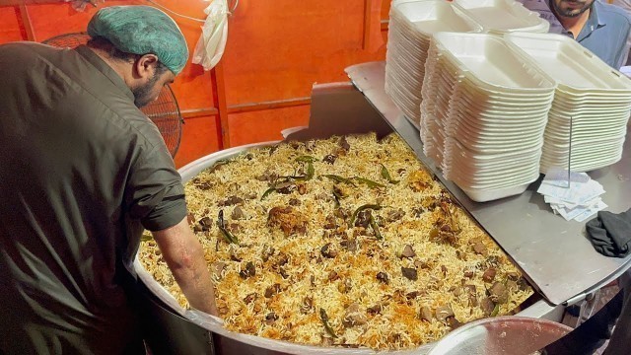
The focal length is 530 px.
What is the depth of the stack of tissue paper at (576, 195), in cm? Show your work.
Opposite edges: (537, 191), (605, 191)
Real size ≈ 27.6 cm
Size in the image = 605 - 537 = 68 px
Distance from the camera = focal length · real size / size in the image = 530 · 27.6 / 68 = 215.1 cm
